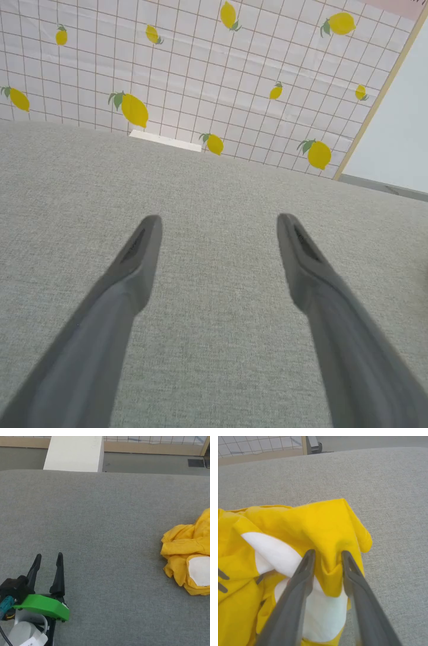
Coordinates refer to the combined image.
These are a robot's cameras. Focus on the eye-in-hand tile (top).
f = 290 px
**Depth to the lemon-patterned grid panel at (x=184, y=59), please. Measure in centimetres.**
76.8 cm.

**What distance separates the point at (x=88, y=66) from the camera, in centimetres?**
77.7 cm.

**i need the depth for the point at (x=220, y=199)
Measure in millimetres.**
301 mm.

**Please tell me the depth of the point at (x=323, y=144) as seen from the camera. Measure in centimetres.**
92.3 cm.

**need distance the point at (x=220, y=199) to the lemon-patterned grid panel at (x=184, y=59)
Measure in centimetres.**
62.4 cm.

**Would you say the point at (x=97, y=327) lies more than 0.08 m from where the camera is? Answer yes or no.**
No.

